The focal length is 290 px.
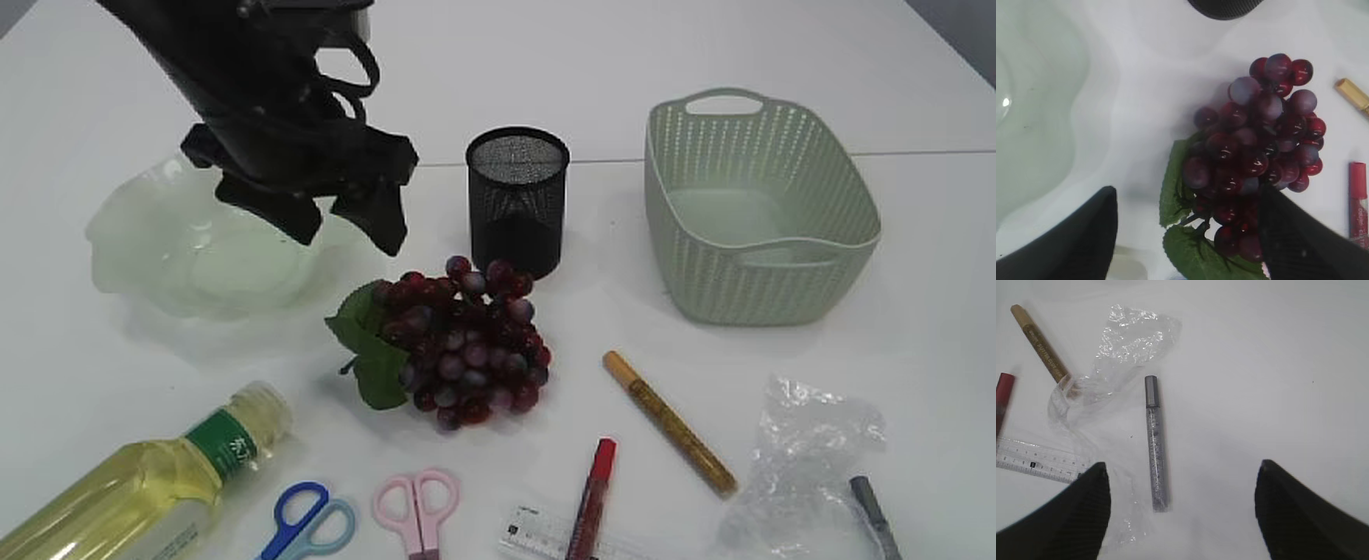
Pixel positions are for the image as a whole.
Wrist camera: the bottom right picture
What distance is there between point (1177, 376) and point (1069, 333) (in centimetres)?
13.2

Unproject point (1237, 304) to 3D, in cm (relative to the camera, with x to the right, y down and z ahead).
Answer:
(5.5, -10.6, 29.3)

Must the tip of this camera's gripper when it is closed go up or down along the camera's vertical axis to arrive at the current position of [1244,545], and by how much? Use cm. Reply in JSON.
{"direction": "down", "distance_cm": 9.5}

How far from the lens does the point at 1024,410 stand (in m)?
0.308

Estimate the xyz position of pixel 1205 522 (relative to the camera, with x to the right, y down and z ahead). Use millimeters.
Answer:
(19, 103, 261)

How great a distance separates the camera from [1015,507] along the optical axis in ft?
0.954

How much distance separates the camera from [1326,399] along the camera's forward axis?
0.265m

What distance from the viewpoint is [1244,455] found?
10.48 inches

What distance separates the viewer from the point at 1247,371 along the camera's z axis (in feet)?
0.918

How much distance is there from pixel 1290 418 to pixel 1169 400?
0.117 metres

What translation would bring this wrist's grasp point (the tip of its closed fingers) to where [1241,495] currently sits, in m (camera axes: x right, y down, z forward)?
(0.054, 0.054, 0.139)

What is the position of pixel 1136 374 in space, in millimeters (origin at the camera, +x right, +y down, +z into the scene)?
(-49, -36, 296)

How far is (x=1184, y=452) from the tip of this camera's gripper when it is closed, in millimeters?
155

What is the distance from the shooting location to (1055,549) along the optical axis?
0.236 feet

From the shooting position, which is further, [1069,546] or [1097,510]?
[1097,510]

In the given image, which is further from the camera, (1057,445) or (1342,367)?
(1057,445)

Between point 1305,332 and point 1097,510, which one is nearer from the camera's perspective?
point 1097,510

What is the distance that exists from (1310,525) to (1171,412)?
216mm

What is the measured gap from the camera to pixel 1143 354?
0.981ft

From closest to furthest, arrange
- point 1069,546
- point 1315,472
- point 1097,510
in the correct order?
point 1069,546
point 1097,510
point 1315,472

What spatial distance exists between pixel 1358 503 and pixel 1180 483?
0.154 m

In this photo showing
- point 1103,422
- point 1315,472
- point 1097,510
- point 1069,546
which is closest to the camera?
point 1069,546

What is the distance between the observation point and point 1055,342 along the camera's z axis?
1.041 feet

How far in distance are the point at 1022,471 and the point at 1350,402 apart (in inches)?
12.65

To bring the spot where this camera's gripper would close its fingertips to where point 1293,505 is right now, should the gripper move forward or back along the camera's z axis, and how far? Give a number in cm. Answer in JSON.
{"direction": "back", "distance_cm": 3.7}

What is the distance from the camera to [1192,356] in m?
0.291

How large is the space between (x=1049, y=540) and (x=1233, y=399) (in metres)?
0.227
